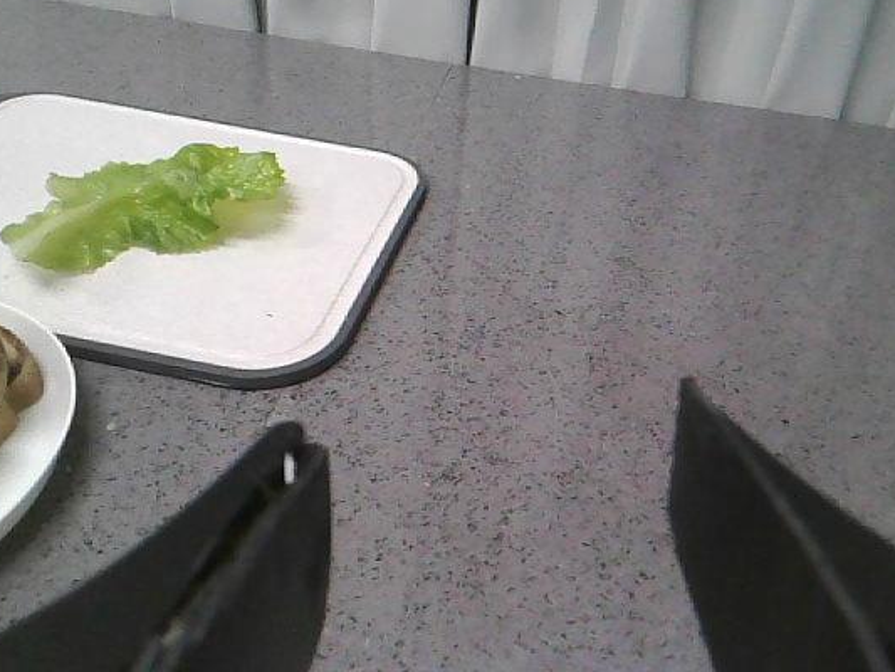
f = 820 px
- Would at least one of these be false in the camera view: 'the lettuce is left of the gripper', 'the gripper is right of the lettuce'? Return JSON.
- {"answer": "no"}
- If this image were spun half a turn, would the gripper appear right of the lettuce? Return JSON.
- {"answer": "no"}
